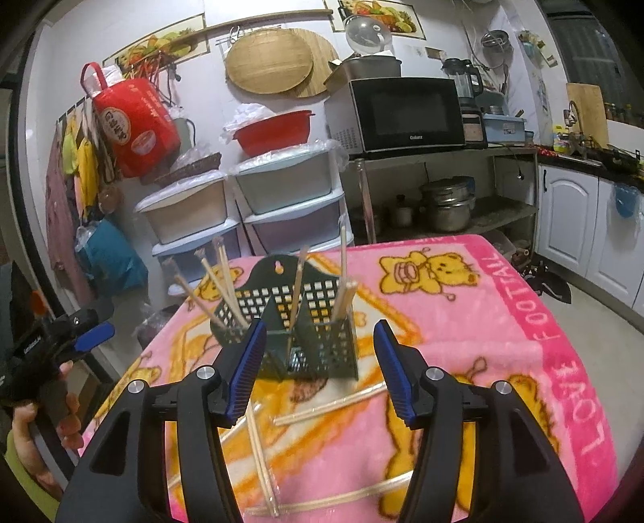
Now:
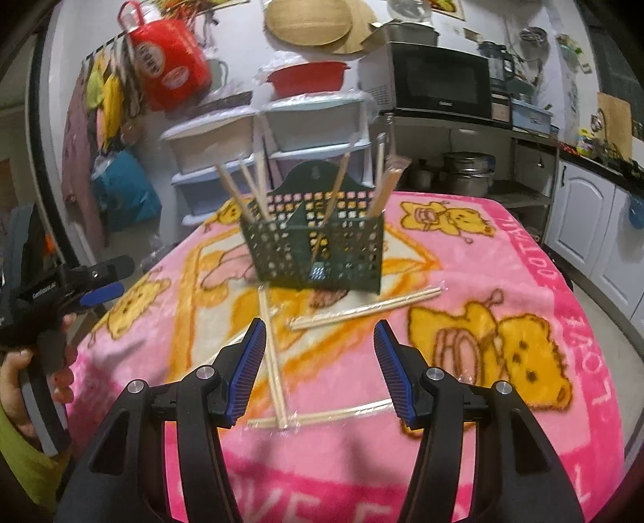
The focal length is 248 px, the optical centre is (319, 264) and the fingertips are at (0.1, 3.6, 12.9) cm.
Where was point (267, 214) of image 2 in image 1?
[238, 310]
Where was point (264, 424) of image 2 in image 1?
[258, 512]
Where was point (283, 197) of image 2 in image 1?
[251, 293]
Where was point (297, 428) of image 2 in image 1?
[287, 515]
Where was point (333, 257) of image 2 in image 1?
[308, 353]
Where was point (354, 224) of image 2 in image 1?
[320, 328]
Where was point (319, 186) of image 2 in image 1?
[285, 280]
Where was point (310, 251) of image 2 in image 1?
[283, 350]
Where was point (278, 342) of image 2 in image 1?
[264, 437]
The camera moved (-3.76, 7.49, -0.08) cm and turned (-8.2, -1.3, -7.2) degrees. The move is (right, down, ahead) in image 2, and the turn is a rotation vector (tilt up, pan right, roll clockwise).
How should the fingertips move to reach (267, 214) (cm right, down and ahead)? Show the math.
In image 1: (238, 310)
Lens distortion: too large to triangulate
Depth ~ 33.8 cm
Right of the camera ~ -7.3 cm
Down from the camera ~ -7.1 cm
From the fingertips = (right, down, depth) - fingertips = (-7.3, -7.1, 33.8) - (0.1, 3.6, 12.9) = (-7.4, -10.7, 20.9) cm
Is that point where the fingertips would close? no
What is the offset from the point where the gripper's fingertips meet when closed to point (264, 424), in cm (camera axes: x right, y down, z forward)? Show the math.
In image 1: (258, 512)
Lens distortion: too large to triangulate
Depth ~ 18.2 cm
Right of the camera ~ -4.9 cm
Down from the camera ~ 14.2 cm
From the fingertips = (right, down, depth) - fingertips = (-4.9, 14.2, 18.2) - (0.1, 3.6, 12.9) = (-5.0, 10.6, 5.3) cm
Is that point where the fingertips would close? no
